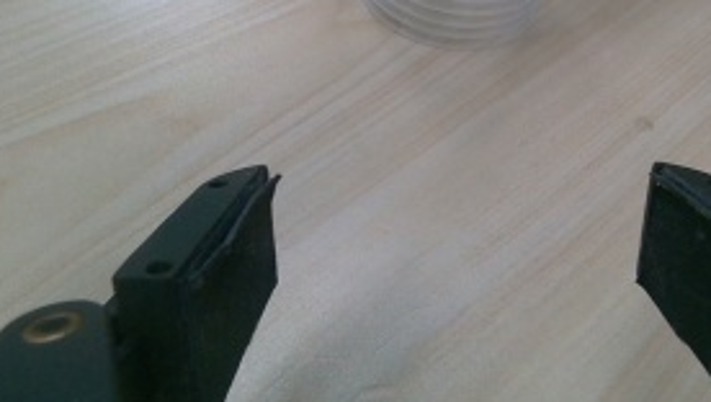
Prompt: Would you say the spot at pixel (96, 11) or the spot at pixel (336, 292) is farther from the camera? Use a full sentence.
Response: Between the spot at pixel (96, 11) and the spot at pixel (336, 292), the one lying at greater depth is the spot at pixel (96, 11).

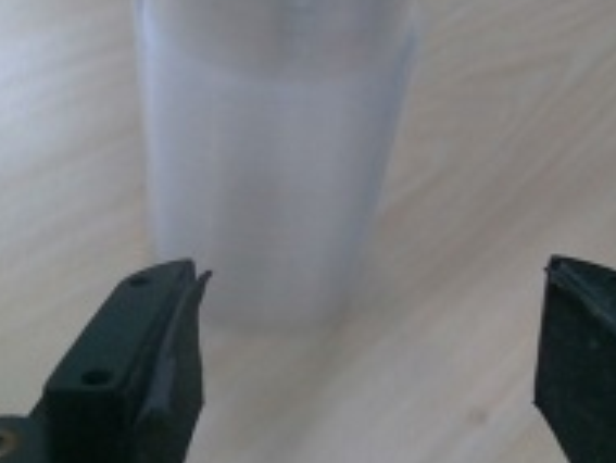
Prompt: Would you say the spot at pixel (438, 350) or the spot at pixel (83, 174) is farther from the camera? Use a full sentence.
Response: Between the spot at pixel (438, 350) and the spot at pixel (83, 174), the one lying at greater depth is the spot at pixel (83, 174).

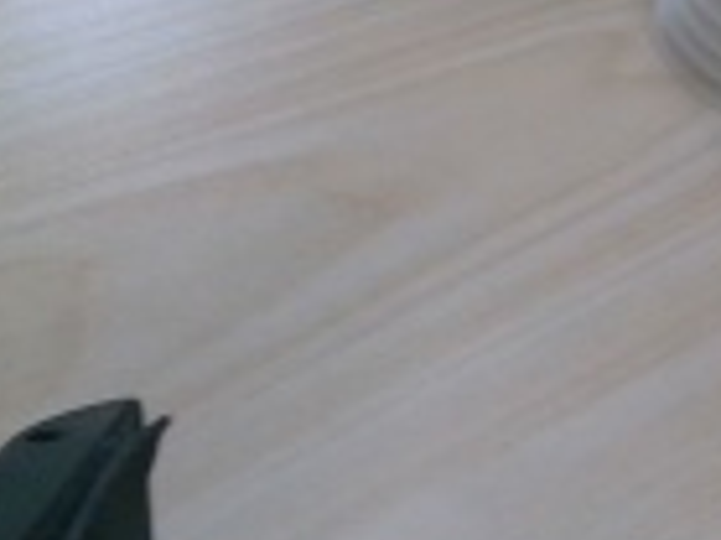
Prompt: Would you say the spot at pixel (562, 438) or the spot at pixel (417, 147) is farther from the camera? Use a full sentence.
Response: Between the spot at pixel (562, 438) and the spot at pixel (417, 147), the one lying at greater depth is the spot at pixel (417, 147).

